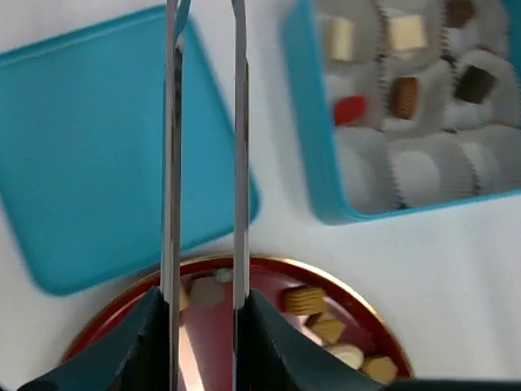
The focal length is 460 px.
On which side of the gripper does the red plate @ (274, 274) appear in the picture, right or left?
right

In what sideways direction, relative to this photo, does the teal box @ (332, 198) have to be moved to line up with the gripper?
left

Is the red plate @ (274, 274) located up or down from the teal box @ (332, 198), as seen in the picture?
down

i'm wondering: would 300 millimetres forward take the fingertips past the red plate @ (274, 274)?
Yes

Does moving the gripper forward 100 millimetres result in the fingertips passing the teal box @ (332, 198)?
No

